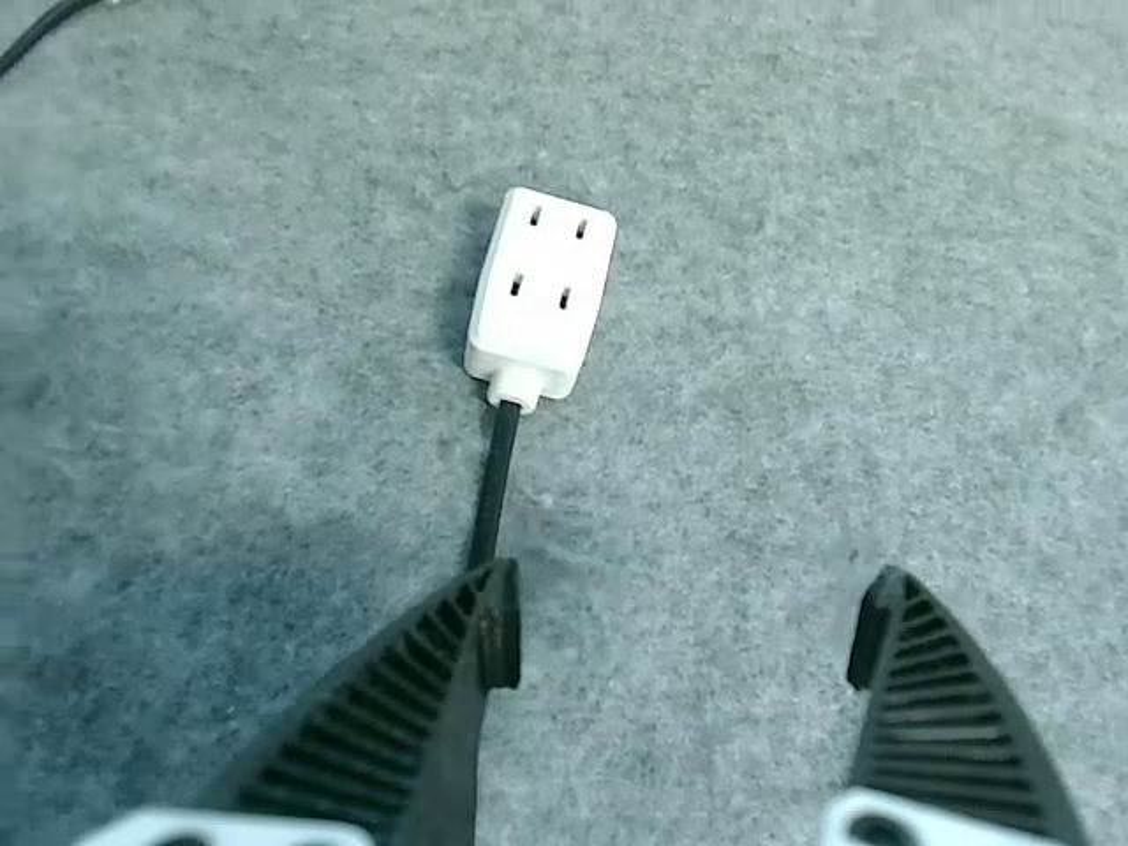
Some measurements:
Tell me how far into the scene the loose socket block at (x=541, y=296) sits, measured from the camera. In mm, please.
195 mm.
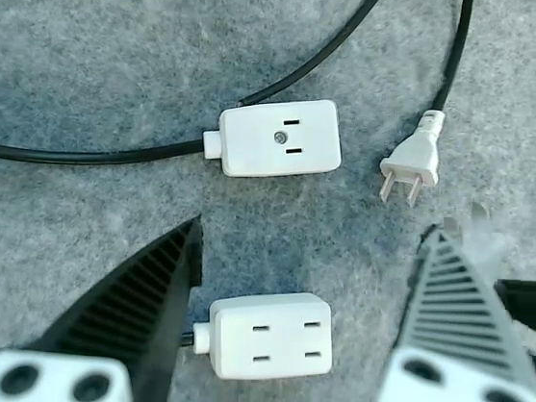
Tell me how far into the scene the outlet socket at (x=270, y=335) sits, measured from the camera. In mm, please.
173 mm.
